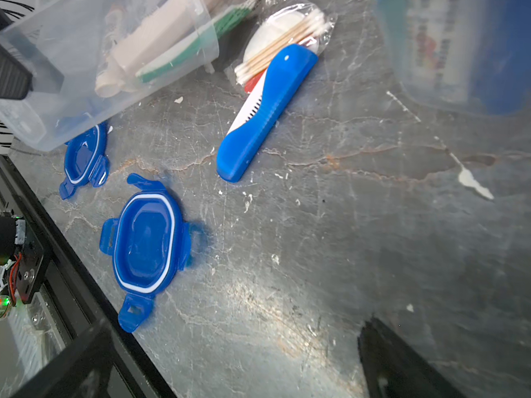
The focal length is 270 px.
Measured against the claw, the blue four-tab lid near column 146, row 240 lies left.
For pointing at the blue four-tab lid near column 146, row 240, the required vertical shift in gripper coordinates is down.
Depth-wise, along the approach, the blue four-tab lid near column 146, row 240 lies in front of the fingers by 128 mm.
